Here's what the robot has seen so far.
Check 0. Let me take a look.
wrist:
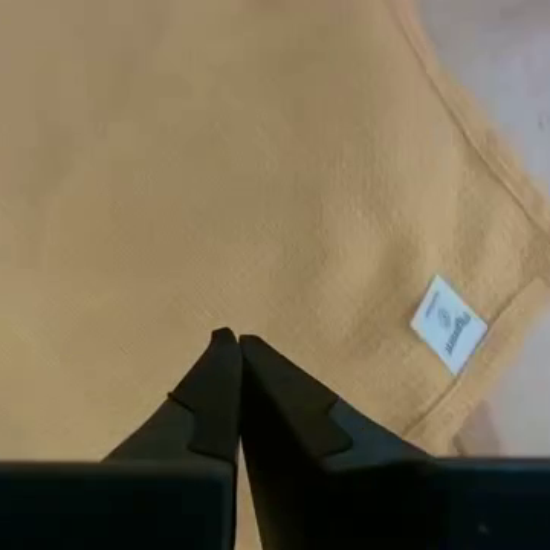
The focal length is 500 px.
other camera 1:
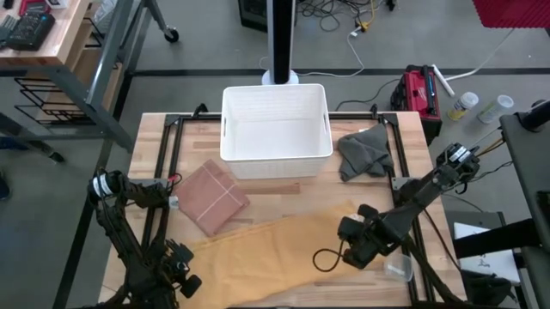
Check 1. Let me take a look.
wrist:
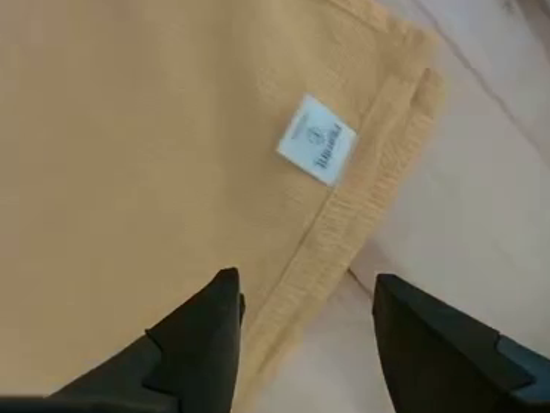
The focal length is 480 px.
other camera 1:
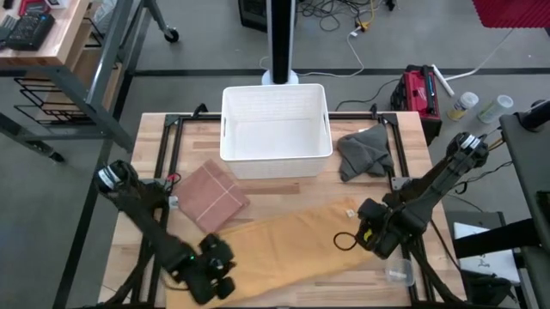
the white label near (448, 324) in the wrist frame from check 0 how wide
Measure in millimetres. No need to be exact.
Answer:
around 30mm
